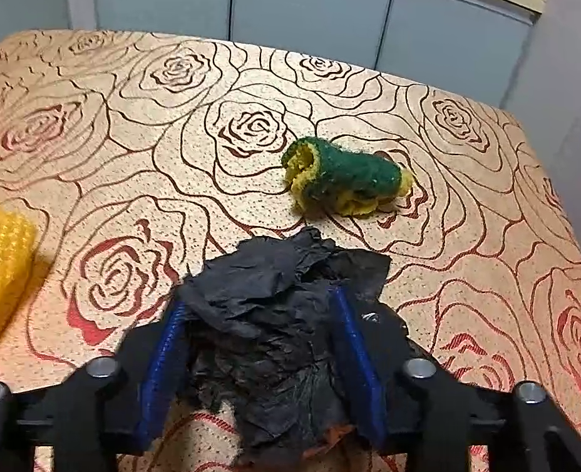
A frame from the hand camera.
- Which of the spot at (x=462, y=131) and the spot at (x=555, y=382) is at the greater distance from the camera?
= spot at (x=462, y=131)
- Work out how far the spot at (x=560, y=198) is from the camera's viewpoint. In cm, please. Digits only.
= 77.3
- I'm checking: the spot at (x=82, y=463) further than 3 centimetres from the camera?
= Yes.
- camera to the spot at (x=114, y=223) distance pls
In cm, please. Digits only.
= 19.3
